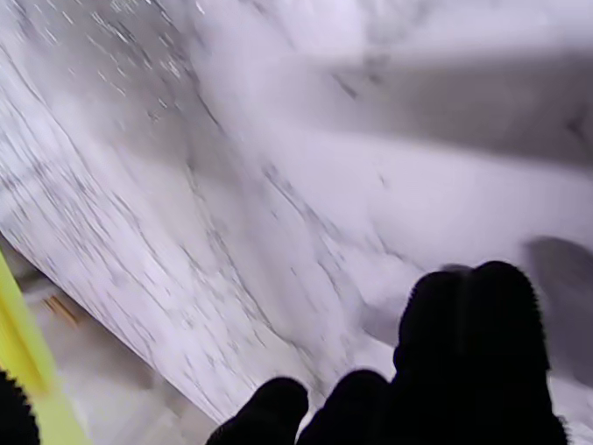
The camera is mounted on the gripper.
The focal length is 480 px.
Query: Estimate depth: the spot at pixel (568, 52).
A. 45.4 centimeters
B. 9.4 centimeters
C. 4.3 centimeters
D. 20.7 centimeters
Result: B
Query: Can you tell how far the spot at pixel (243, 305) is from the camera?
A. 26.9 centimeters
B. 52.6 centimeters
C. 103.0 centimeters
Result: A
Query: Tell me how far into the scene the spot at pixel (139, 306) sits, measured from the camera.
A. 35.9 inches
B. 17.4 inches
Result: B
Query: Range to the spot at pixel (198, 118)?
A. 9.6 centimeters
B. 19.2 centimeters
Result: B
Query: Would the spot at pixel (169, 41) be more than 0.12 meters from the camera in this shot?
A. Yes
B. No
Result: A
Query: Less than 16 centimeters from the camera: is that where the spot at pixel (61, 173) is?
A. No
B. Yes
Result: A
